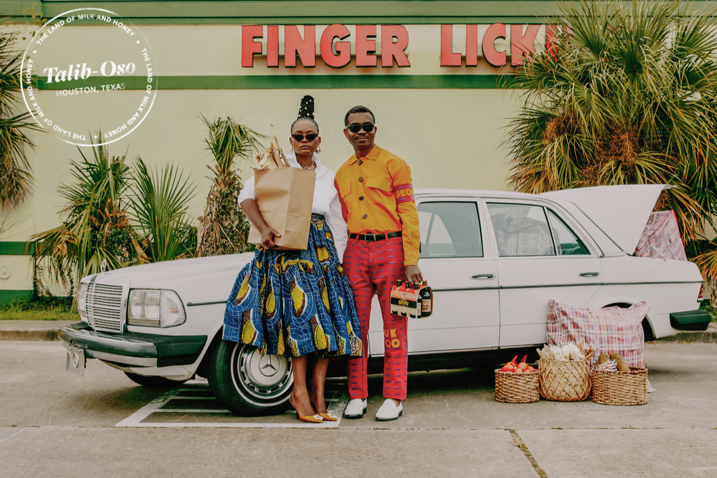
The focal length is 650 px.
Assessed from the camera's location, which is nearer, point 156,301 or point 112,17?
point 156,301

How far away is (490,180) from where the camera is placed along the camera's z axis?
413 inches

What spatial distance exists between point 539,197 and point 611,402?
169 cm

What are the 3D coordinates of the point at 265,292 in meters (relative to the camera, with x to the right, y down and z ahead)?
(-0.59, 0.34, 4.17)

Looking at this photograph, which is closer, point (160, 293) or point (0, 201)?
point (160, 293)

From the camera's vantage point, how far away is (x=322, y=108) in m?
10.5

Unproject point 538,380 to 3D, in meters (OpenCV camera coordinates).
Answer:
(1.32, 1.04, 4.79)

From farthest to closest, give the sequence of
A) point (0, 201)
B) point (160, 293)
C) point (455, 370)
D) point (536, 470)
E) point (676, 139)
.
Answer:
point (0, 201) → point (676, 139) → point (455, 370) → point (160, 293) → point (536, 470)

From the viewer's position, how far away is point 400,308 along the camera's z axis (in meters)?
4.07

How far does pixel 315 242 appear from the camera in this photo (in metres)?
4.21

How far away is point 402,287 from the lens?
4148 millimetres

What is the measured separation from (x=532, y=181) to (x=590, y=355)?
12.4 feet

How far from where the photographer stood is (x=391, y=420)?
429cm

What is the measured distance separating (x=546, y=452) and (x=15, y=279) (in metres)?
9.39

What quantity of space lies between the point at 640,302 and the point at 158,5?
28.7 ft

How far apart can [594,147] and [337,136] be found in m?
4.09

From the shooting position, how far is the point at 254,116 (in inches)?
414

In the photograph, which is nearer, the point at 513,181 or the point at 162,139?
the point at 513,181

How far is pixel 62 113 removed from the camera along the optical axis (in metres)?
10.6

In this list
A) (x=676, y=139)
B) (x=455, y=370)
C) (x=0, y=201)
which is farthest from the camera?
(x=0, y=201)

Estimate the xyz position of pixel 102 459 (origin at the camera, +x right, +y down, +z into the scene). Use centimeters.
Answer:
(-138, 119, 352)

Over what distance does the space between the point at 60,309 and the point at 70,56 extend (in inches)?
165

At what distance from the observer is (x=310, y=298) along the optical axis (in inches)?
162
